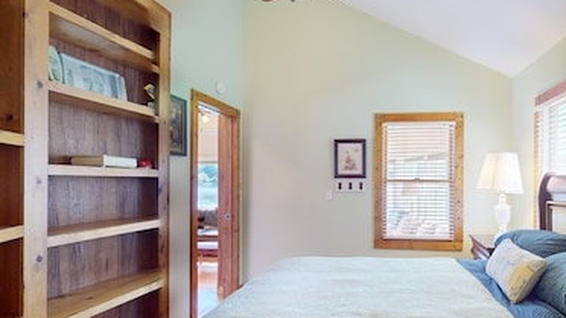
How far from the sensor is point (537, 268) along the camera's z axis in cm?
154

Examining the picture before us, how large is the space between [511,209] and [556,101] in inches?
54.5

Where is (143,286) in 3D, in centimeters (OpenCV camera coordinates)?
(-76, 74, 225)

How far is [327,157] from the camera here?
437 cm

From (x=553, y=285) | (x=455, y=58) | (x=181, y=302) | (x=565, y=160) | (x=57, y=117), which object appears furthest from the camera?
(x=455, y=58)

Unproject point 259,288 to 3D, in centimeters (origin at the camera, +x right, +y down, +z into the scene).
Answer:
(-11, 71, 204)

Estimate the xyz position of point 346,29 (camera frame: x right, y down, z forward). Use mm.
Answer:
(784, -1506, 4371)

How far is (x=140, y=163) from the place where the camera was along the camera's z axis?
2.43 m

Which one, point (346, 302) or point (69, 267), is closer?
point (346, 302)

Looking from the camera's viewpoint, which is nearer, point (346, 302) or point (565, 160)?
point (346, 302)

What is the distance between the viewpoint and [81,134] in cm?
228

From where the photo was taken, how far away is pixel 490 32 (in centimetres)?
320

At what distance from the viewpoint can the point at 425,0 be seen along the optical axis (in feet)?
10.8

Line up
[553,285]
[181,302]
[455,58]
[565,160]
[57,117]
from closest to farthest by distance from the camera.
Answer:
[553,285] → [57,117] → [565,160] → [181,302] → [455,58]

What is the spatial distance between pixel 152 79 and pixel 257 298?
1654 millimetres

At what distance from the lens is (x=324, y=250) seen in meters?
4.32

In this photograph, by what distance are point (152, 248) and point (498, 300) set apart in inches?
83.2

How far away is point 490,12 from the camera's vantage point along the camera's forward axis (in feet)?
9.49

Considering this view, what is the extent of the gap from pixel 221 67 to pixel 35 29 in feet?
8.47

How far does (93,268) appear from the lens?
229 cm

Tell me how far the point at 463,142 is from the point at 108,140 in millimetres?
3435

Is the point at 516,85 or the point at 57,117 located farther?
the point at 516,85

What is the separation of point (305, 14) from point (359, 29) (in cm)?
67
